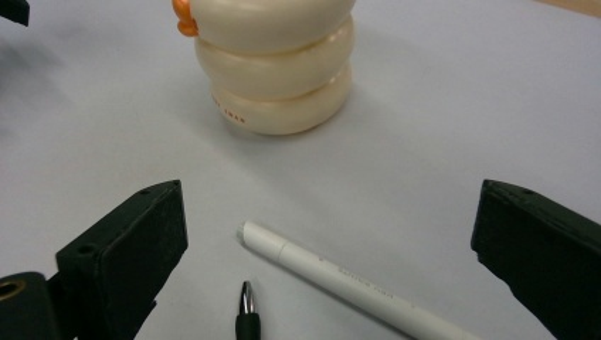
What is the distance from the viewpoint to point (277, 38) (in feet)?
0.495

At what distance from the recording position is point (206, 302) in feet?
0.516

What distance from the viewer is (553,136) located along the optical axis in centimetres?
20.2

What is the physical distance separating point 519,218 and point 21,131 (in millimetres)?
321

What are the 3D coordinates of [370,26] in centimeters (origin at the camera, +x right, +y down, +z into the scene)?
(6.7, -13.6, 29.0)

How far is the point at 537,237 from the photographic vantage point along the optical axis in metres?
0.069

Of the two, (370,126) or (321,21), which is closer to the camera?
(321,21)

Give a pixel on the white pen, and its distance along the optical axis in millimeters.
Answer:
(333, 279), 151 millimeters

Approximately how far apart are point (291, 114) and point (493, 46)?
0.197 metres

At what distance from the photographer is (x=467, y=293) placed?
5.95 inches

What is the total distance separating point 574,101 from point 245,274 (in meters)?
0.254

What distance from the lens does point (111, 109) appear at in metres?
0.247

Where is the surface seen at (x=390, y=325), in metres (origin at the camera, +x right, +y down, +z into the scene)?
(0.043, 0.074, 0.146)

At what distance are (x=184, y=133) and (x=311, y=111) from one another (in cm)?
9.7

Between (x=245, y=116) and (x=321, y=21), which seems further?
(x=245, y=116)

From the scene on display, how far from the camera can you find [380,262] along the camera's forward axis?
0.163m

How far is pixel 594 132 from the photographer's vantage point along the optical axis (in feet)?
0.663

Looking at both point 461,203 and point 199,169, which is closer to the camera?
point 461,203
